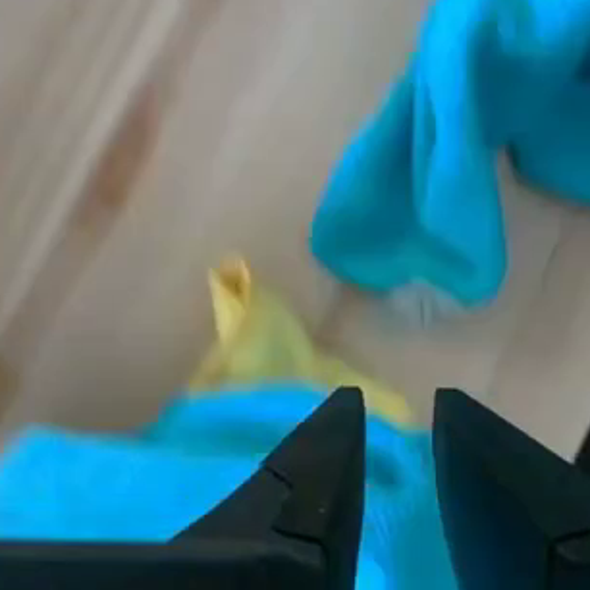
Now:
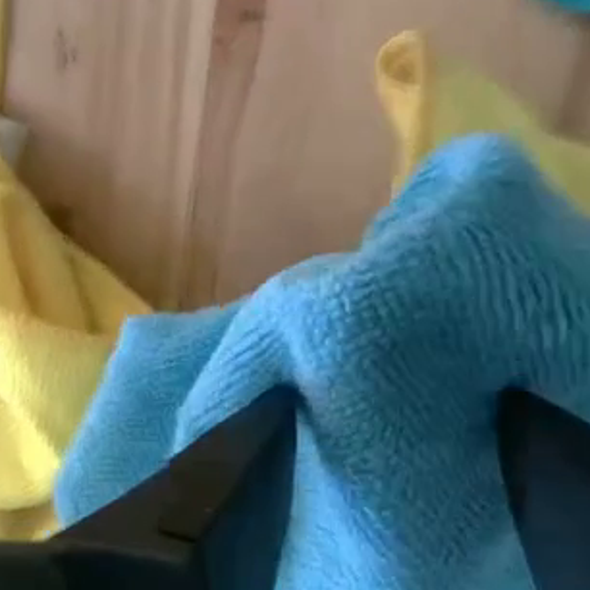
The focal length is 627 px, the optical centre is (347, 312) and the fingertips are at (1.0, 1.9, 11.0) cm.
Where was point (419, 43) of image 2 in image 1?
[246, 270]
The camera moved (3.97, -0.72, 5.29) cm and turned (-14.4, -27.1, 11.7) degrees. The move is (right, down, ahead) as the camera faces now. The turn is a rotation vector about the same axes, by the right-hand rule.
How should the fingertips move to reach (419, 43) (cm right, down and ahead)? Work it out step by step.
Match in image 1: (246, 270)
Lens distortion: small
With the camera's turn undone = (246, 270) rotated by (14.4, 27.1, -11.7) degrees = (527, 90)
Parallax in x = 527 - 419 = 108 px
Pixels from centre = 527 - 347 = 180 px
Depth = (focal length * move right - pixels from centre * move ahead) / parallax = (627 * 3.97 - 180 * 5.29) / 108 = (2489.19 - 952.2) / 108 = 1536.99 / 108 = 14.2 cm
Right of the camera = (x - centre x) * depth / focal length = (419 - 347) * 14.2 / 627 = 1.6 cm
Down from the camera = (y - centre y) * depth / focal length = (43 - 312) * 14.2 / 627 = -6.1 cm
Offset = (right, down, depth) - fingertips = (1.6, -6.1, 14.2) - (1.0, 1.9, 11.0) = (0.6, -8.0, 3.2) cm
Would closing now pinch that exact spot? no
